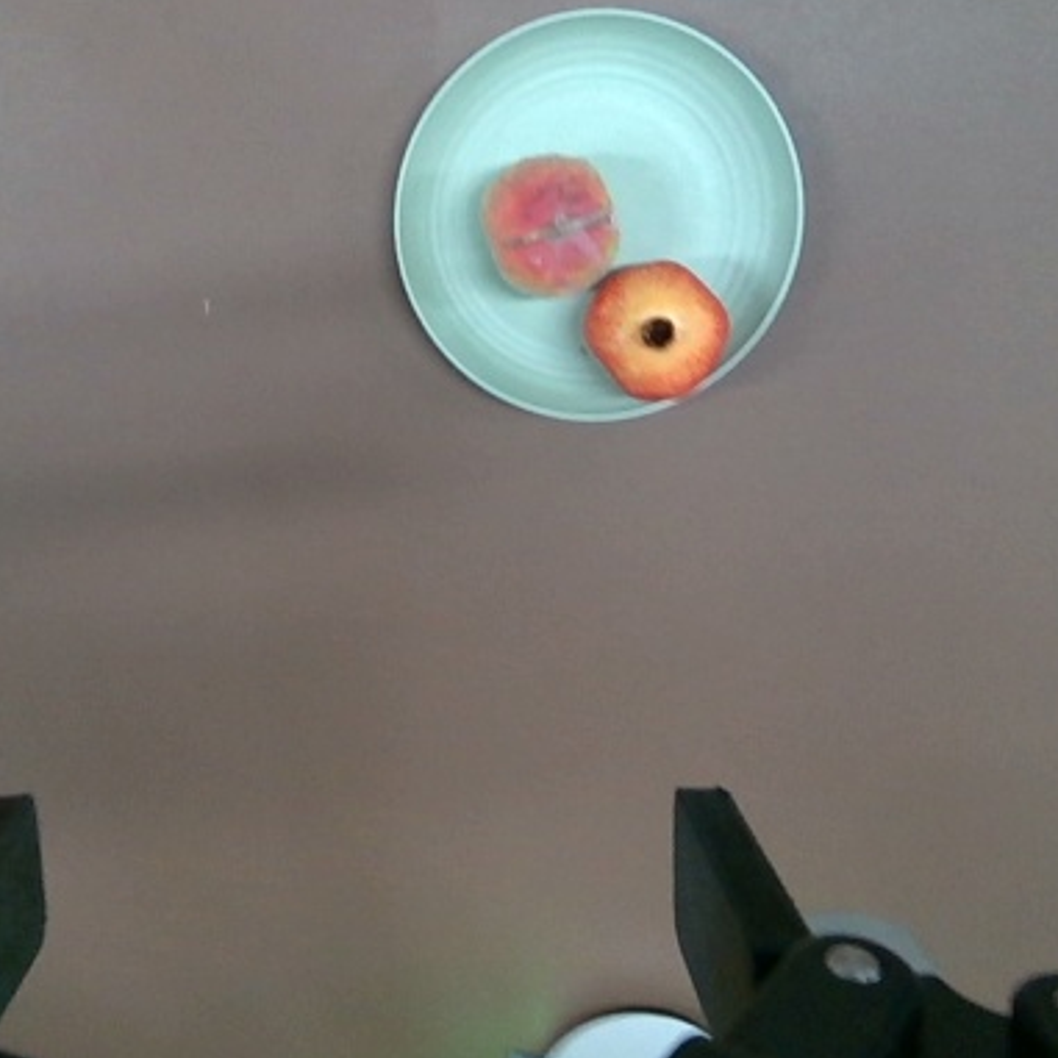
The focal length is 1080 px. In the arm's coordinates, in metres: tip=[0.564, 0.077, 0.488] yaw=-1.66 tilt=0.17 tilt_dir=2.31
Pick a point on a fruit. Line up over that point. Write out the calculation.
Fruit: at (653, 323)
Going straight down, the gripper lands at: (494, 324)
Offset right in the picture ≈ 0.086 m
Offset up in the picture ≈ 0.011 m
Picture right, in the arm's axes = (cos(yaw), sin(yaw)) = (cos(-1.66), sin(-1.66)) = (-0.089, -0.996)
Picture up, in the arm's axes = (-sin(yaw), cos(yaw)) = (0.996, -0.089)
Move = offset right × picture right + offset up × picture up = 0.086 × (-0.089, -0.996) + 0.011 × (0.996, -0.089) = (0.003, -0.087) m
Goal = tip + move = (0.564, 0.077) + (0.003, -0.087) = (0.567, -0.010) m
Distance to move = √(0.003² + (-0.087)²) = 0.087 m
Lined up to begin with (within 0.02 m)? 0.087 ≥ 0.02, so no
